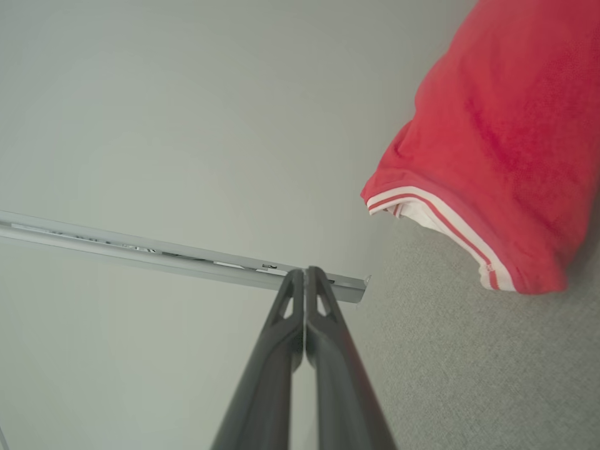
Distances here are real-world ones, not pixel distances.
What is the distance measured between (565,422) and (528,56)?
188mm

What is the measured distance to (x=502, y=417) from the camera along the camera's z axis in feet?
0.543

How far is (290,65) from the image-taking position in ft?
1.837

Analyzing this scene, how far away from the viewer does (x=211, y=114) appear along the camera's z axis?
23.40 inches

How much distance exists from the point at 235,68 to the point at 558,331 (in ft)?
1.914

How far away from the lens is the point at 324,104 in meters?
0.583

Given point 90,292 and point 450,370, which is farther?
point 90,292

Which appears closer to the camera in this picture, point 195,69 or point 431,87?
point 431,87

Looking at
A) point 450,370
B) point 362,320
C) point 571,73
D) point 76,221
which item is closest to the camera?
point 571,73

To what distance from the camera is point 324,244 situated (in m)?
0.698

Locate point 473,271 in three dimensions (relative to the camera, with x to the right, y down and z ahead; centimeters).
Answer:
(12.7, 3.4, 22.2)

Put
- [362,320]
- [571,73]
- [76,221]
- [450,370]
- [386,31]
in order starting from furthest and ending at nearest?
[76,221] > [386,31] > [362,320] > [450,370] > [571,73]

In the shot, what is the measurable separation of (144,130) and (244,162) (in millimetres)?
198

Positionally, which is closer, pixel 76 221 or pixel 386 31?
pixel 386 31

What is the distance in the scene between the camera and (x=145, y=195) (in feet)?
2.149

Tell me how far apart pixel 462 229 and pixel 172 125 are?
0.572 m

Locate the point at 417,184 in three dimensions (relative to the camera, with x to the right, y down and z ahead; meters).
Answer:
(0.086, -0.029, 0.228)

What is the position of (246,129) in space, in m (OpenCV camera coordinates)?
(-0.103, -0.181, 0.605)

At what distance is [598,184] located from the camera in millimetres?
140

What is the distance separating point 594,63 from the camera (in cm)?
13.9

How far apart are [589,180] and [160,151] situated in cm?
64.6

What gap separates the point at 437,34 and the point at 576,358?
562 mm

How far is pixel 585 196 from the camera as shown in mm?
140
